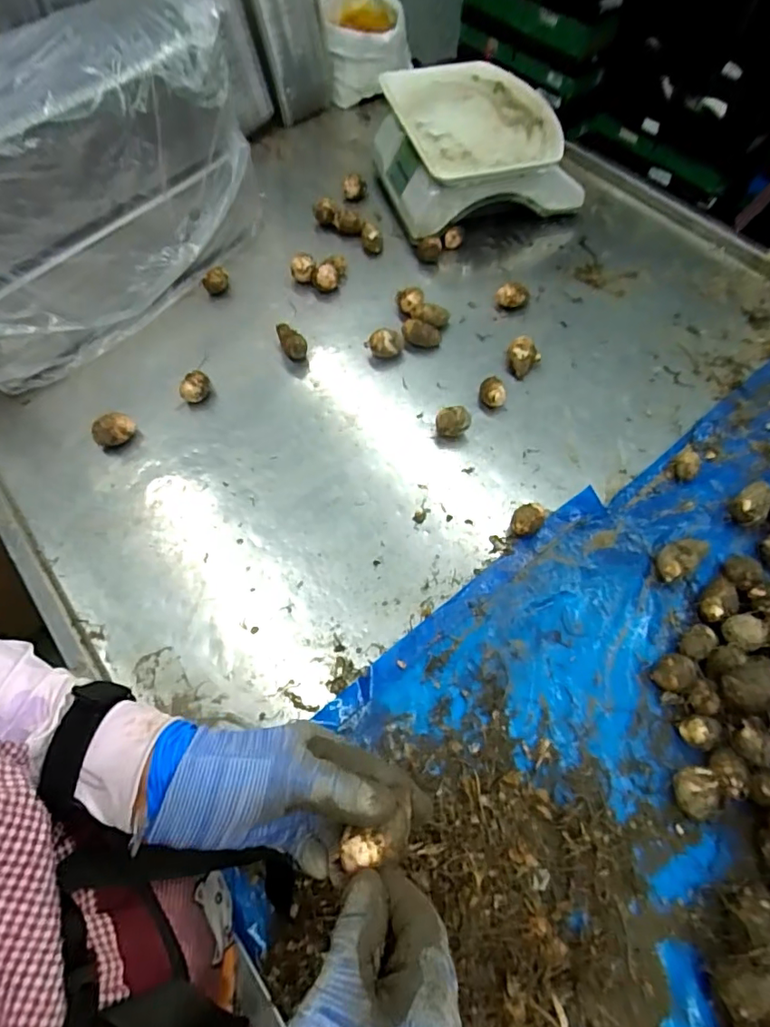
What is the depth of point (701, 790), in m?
0.46
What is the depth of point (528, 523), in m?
0.60
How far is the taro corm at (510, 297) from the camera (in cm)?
77.5
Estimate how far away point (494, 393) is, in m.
0.68
